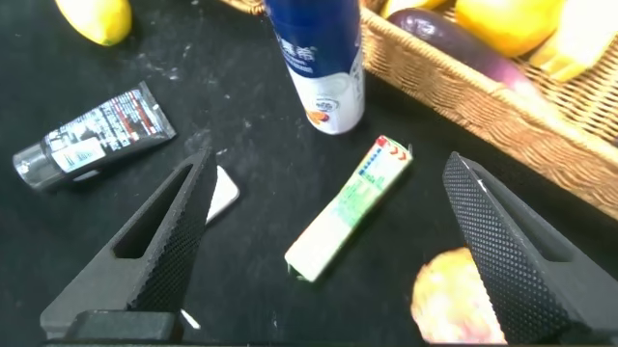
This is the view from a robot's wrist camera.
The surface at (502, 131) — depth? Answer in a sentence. It's about 9.0in away.
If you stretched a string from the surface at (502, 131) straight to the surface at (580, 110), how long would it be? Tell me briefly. About 2.9in.
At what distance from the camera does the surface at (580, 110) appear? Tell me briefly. Depth: 9.5in.
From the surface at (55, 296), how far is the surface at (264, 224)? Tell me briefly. ~8.3in
